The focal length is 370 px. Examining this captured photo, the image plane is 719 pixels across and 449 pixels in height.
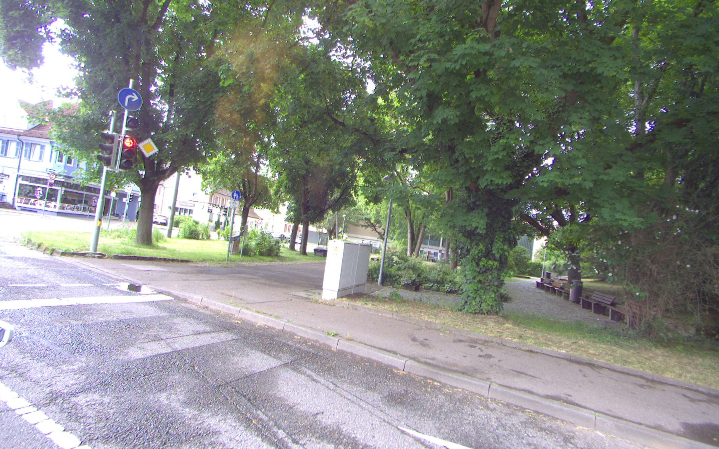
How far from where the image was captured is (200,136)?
14845mm

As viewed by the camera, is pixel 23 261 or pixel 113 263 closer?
pixel 23 261

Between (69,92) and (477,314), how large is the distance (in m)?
16.8

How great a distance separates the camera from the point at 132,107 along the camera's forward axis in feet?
34.2

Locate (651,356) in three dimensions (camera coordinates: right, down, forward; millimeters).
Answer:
(5257, 2121, 6682)

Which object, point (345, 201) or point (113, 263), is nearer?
point (113, 263)

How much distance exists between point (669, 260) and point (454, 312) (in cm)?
423

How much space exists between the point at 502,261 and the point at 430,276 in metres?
8.33

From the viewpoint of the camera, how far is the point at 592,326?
10.0m

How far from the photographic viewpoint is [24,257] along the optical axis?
9138mm

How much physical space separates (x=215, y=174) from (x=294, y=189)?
7027mm

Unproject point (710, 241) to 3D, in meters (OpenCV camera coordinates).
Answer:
(6.63, 0.13, 7.01)

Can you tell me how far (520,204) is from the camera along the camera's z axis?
839cm

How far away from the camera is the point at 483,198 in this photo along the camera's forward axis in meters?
7.92

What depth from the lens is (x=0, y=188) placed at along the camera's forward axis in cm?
3715

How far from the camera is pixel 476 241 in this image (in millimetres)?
8585

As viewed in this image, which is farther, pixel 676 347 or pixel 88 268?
pixel 88 268

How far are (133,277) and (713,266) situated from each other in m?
12.2

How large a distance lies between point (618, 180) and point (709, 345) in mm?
5590

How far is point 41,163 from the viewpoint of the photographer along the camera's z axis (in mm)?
36723

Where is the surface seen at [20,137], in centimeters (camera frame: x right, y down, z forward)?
(-3377, -927, 3657)

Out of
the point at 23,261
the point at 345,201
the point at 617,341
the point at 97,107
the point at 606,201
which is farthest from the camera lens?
the point at 345,201

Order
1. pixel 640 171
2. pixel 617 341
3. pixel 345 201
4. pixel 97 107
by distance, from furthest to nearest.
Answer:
pixel 345 201
pixel 97 107
pixel 617 341
pixel 640 171
